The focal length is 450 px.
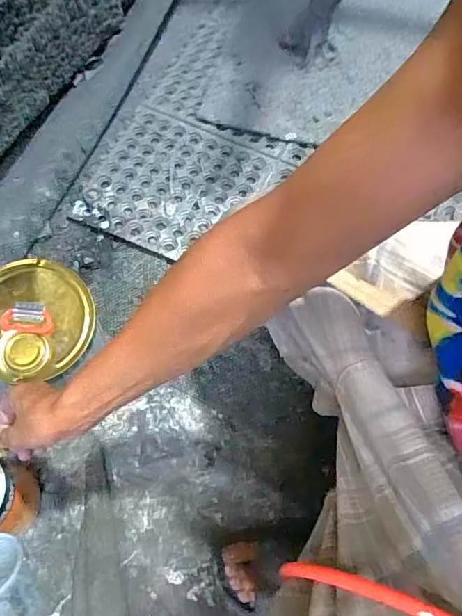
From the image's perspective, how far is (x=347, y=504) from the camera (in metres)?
0.303

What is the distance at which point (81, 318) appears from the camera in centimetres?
54.2

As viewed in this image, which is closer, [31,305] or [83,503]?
[31,305]

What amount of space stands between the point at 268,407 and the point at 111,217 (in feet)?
1.504

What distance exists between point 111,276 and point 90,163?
24.9cm

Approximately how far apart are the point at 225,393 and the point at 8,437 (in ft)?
1.188

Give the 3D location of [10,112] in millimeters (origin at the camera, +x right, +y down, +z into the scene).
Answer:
(-400, -346, 791)

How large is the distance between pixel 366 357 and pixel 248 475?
385mm

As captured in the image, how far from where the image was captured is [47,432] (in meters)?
0.415

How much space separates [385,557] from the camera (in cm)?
26.2

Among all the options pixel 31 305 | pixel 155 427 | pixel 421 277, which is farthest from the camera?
pixel 155 427

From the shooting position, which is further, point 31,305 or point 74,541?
point 74,541

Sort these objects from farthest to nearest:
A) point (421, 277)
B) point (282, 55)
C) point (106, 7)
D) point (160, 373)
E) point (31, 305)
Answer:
point (282, 55) > point (106, 7) > point (31, 305) > point (421, 277) > point (160, 373)

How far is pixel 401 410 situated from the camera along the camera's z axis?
1.101ft

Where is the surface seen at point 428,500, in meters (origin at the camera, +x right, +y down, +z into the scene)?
(0.118, 0.120, 0.284)

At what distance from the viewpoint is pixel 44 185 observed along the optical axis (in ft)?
2.717

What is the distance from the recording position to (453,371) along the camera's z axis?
1.158 feet

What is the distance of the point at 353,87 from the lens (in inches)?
41.77

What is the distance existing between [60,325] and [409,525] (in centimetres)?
42.3

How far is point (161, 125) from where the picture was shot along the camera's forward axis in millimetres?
960

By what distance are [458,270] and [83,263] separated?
0.647 meters

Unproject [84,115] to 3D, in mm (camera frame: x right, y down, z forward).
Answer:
(-303, -384, 916)

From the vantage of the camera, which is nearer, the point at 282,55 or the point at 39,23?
the point at 39,23
